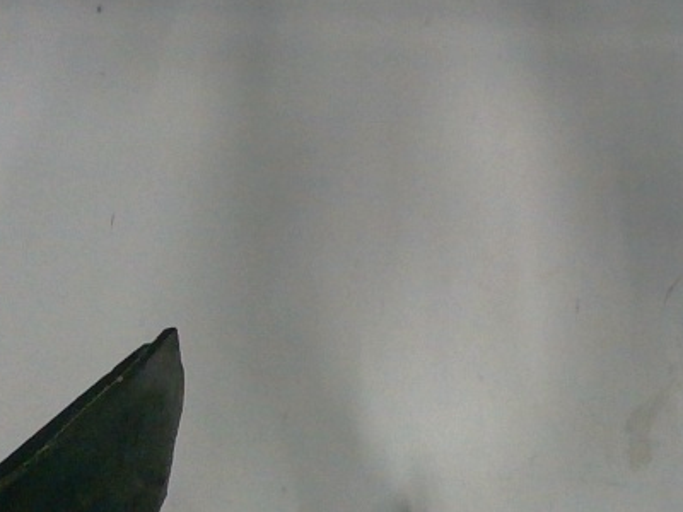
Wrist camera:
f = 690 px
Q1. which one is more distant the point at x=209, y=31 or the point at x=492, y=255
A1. The point at x=209, y=31

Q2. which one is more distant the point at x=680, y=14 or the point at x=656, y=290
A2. The point at x=680, y=14

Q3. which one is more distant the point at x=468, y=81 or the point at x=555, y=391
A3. The point at x=468, y=81

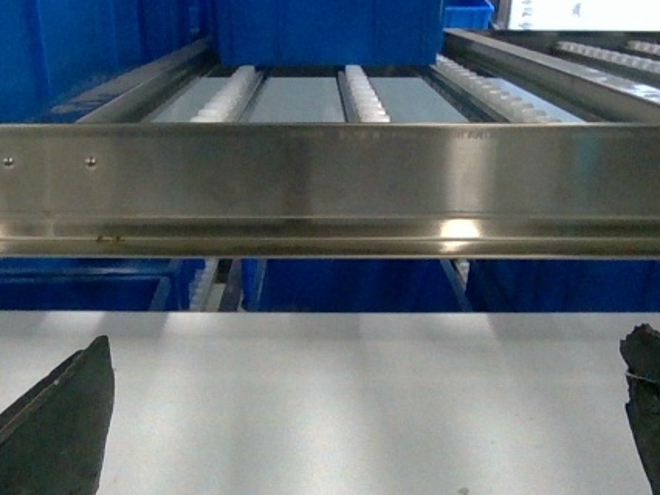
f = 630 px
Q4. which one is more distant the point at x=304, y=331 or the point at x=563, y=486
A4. The point at x=304, y=331

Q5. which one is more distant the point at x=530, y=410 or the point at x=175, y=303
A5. The point at x=175, y=303

